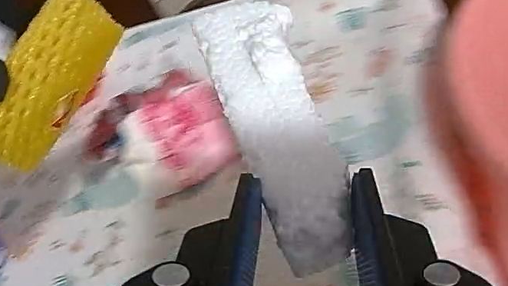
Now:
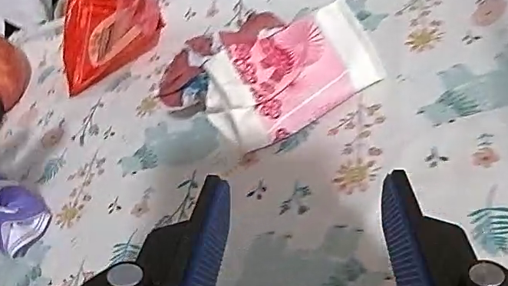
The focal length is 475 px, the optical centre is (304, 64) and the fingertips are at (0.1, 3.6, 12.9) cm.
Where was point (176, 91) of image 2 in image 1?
[101, 145]
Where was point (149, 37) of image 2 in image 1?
[90, 88]
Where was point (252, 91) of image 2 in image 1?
[159, 147]
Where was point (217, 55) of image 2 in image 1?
[134, 114]
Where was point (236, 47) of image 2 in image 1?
[151, 106]
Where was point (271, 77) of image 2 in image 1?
[177, 133]
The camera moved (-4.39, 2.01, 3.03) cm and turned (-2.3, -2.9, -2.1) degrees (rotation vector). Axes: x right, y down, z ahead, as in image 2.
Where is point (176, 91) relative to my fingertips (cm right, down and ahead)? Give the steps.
In image 1: (101, 145)
Lens distortion: too large to triangulate
Depth ≈ 25.7 cm
Right of the camera ≈ -7.2 cm
Down from the camera ≈ 1.5 cm
From the fingertips = (right, down, depth) − fingertips = (-7.2, 1.5, 25.7) − (0.1, 3.6, 12.9) = (-7.3, -2.1, 12.8) cm
Would closing now pinch that exact spot? no
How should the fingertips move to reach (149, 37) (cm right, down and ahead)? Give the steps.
In image 1: (90, 88)
Lens distortion: too large to triangulate
Depth ≈ 34.6 cm
Right of the camera ≈ -11.8 cm
Down from the camera ≈ -2.1 cm
From the fingertips = (right, down, depth) − fingertips = (-11.8, -2.1, 34.6) − (0.1, 3.6, 12.9) = (-11.9, -5.7, 21.7) cm
Would closing now pinch that exact spot? no
